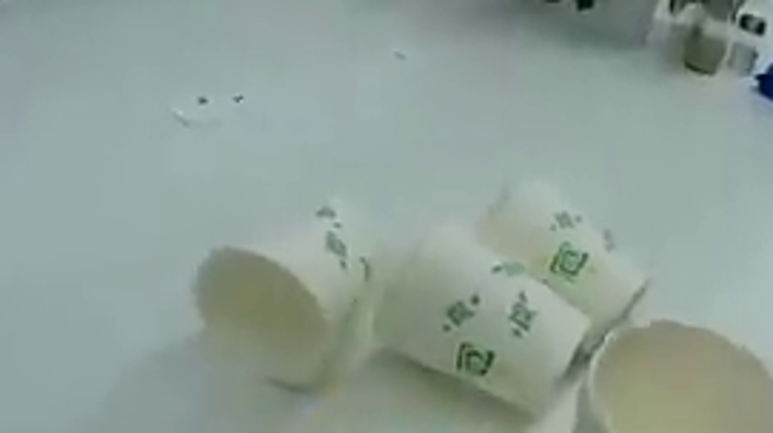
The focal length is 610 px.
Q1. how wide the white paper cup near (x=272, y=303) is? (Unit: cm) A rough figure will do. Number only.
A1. 6

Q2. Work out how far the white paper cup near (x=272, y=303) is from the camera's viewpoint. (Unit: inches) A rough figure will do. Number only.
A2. 10

